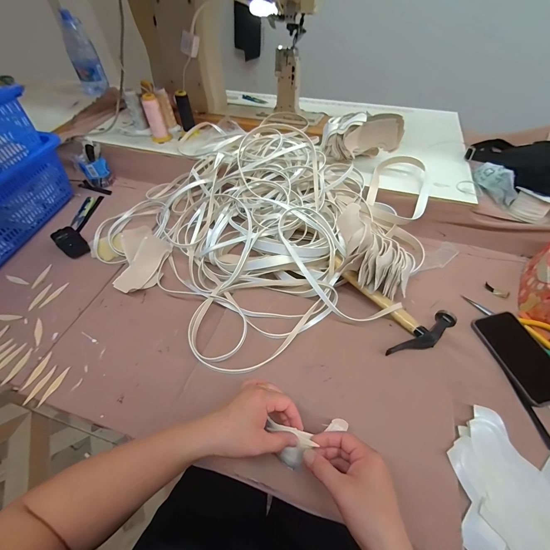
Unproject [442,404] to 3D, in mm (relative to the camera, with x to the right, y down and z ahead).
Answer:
(261, 202, 400)

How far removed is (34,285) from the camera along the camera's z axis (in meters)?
0.58

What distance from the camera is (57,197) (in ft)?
2.37

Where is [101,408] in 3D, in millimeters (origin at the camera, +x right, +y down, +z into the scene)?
(-285, 219, 423)

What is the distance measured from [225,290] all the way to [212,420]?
10.33 inches

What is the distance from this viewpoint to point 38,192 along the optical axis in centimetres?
66.4

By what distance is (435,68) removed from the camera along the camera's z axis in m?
1.58

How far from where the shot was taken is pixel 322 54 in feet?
5.47

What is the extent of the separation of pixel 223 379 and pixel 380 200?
1.730 ft

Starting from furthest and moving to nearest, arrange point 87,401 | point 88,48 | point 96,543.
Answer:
point 88,48 → point 87,401 → point 96,543

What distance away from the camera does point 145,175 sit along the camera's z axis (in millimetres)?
860

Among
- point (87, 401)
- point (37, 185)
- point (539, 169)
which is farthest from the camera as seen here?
point (37, 185)

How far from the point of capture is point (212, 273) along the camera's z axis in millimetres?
555

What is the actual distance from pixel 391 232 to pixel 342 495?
0.51 meters

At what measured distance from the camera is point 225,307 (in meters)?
0.51

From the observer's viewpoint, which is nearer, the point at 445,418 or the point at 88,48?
the point at 445,418

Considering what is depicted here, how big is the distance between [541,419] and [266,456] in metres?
0.42

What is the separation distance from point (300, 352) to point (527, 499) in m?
0.35

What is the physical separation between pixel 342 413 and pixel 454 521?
16.6 centimetres

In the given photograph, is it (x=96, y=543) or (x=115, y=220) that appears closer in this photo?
(x=96, y=543)

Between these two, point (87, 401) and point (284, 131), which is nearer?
point (87, 401)

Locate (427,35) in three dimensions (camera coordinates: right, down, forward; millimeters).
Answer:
(881, -1386, 1488)

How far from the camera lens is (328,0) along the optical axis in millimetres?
1434
